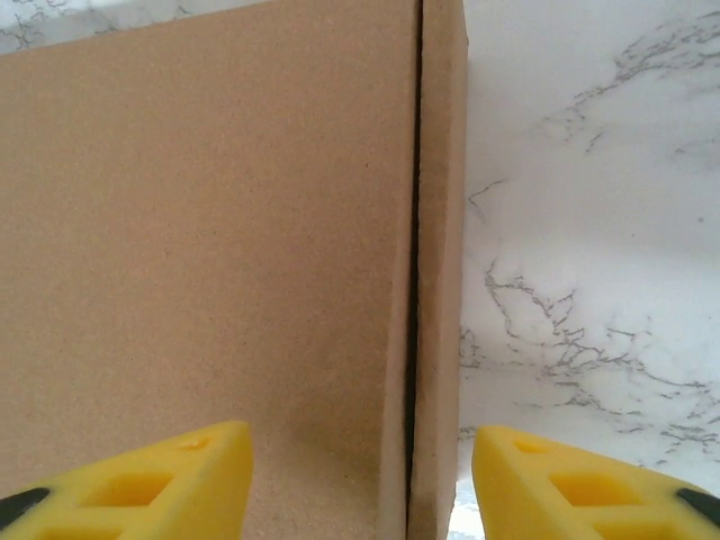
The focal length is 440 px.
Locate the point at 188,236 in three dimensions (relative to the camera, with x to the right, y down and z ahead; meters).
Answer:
(-0.047, -0.010, 0.121)

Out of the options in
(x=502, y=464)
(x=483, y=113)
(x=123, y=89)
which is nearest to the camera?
(x=502, y=464)

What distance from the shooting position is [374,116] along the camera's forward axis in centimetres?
10.7

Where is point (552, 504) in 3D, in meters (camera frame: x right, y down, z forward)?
(0.026, 0.032, 0.060)

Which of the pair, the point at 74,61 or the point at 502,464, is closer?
the point at 502,464

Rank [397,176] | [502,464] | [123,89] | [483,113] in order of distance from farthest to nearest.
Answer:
[483,113] > [123,89] > [397,176] > [502,464]

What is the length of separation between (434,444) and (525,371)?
0.061 meters

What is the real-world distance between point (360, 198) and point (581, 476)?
7.1 centimetres

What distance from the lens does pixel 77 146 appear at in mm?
138

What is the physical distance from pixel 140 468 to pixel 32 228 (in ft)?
0.357

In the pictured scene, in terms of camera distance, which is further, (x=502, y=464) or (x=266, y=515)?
(x=266, y=515)

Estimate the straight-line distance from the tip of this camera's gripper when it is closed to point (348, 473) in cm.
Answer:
1.4

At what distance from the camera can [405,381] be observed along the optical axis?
0.360ft

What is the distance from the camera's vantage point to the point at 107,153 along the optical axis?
0.438 ft

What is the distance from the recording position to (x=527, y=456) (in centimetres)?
7.4

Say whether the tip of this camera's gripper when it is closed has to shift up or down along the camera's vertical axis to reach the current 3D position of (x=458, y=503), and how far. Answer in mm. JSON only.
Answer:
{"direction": "down", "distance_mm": 51}

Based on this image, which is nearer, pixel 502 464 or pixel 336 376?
pixel 502 464

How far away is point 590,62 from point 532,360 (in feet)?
0.334

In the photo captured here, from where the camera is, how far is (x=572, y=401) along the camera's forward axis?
0.151 meters

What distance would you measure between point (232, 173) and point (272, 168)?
0.48 inches

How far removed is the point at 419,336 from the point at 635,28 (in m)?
0.122

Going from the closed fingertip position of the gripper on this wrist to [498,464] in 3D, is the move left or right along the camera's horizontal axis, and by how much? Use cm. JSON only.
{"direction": "right", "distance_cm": 2.4}

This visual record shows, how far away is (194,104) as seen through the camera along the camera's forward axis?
12.5 centimetres

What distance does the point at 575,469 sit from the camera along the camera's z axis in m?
0.070

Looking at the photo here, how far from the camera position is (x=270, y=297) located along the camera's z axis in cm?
11.2

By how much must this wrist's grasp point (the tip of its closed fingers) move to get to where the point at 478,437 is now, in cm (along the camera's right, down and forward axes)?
(2.3, -0.3, -0.5)

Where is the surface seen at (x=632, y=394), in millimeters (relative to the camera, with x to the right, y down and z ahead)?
(90, 40, 145)
